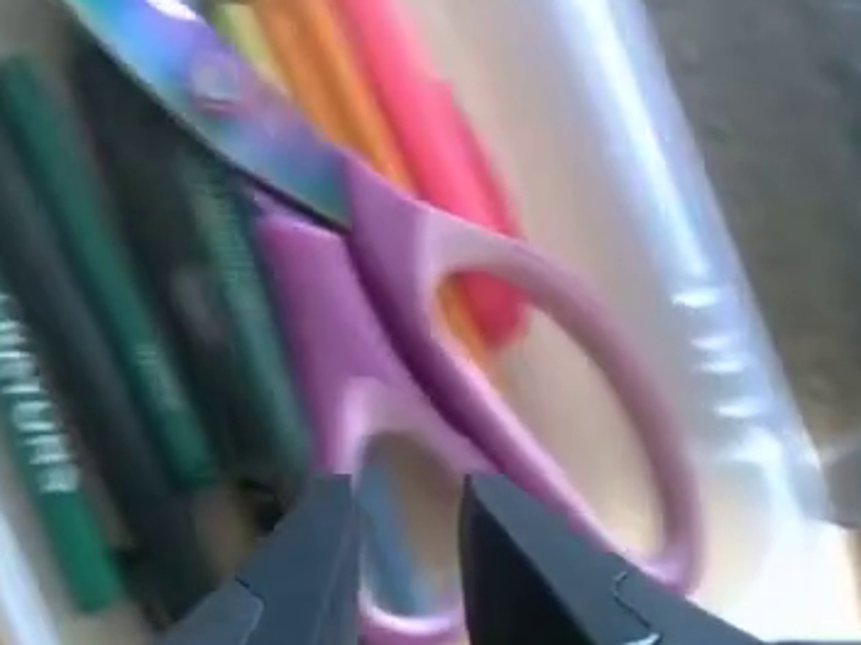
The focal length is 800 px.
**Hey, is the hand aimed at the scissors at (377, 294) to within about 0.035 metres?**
yes

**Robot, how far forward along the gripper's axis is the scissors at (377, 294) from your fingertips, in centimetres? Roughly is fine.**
4

